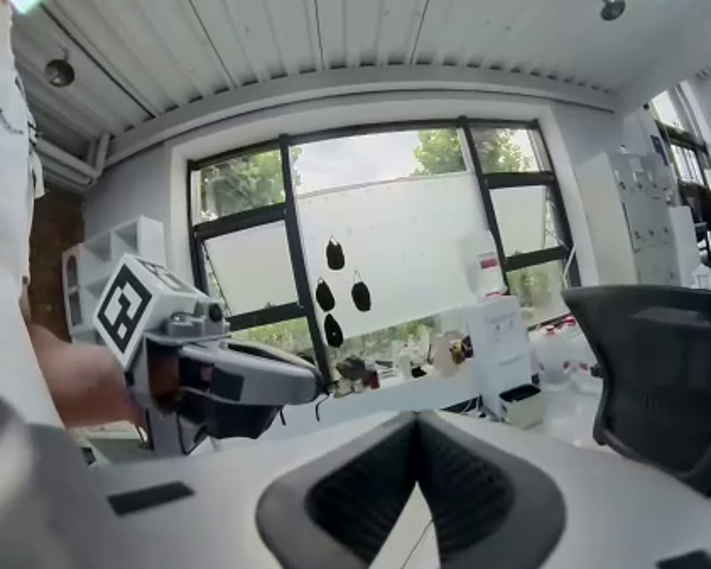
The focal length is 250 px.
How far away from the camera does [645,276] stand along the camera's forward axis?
1.276 meters

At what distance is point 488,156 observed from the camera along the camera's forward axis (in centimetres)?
213.2

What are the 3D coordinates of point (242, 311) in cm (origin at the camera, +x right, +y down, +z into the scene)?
(-97.1, 22.7, 217.1)

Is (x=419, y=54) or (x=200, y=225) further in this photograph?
(x=200, y=225)

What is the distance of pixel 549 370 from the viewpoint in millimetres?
1534

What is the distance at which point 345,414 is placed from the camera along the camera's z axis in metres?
1.792

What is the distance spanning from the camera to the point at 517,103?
1.826 metres

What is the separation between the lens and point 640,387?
0.403 meters

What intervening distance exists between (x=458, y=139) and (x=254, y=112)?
186.5 centimetres

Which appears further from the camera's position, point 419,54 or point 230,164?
point 230,164

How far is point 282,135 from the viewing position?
6.940 feet

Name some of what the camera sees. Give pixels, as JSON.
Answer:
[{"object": "chair", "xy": [678, 370]}]

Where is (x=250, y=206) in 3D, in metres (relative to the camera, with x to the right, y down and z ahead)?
(-0.931, -0.667, 2.190)

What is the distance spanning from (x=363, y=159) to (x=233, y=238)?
1335 millimetres

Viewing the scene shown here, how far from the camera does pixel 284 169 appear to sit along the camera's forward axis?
210.9 centimetres

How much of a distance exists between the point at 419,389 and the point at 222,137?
102.04 inches

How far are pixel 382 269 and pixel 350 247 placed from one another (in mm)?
328
